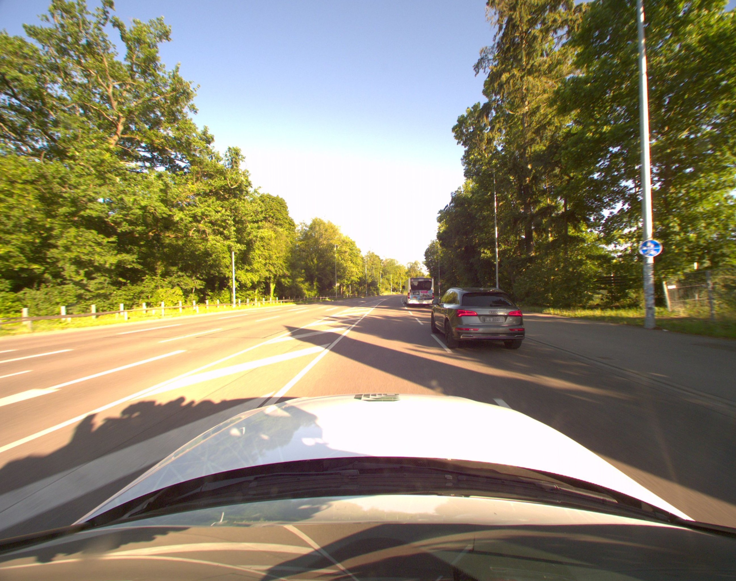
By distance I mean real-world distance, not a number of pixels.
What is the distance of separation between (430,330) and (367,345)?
3.82 metres

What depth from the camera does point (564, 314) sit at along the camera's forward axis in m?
15.4

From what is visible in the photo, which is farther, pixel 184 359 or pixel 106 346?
pixel 106 346

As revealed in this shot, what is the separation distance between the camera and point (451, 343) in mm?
7101

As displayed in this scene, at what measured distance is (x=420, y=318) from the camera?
1632 cm

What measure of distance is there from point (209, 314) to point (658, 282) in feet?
91.4

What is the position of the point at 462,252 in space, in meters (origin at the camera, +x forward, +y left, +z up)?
(32.46, -10.50, 4.26)

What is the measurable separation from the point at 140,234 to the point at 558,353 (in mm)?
28564

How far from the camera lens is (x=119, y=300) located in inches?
785

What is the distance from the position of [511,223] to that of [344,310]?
14785 millimetres

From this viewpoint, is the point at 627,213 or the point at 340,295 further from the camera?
the point at 340,295

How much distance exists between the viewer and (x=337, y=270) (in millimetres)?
66981

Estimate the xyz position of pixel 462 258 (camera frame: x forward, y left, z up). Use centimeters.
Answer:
(3411, -1106, 367)

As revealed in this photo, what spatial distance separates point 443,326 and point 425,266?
240 ft

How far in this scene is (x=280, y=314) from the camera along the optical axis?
19768mm

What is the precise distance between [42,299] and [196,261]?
1103 cm

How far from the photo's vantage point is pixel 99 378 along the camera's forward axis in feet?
16.3

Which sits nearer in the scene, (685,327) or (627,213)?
(685,327)

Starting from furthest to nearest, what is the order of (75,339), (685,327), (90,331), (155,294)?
(155,294)
(90,331)
(75,339)
(685,327)

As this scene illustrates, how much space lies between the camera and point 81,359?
21.3ft

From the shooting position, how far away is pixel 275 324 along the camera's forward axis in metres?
13.5

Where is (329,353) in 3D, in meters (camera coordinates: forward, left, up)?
(7.01, 1.10, -1.62)

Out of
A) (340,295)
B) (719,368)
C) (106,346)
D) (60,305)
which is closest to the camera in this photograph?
(719,368)
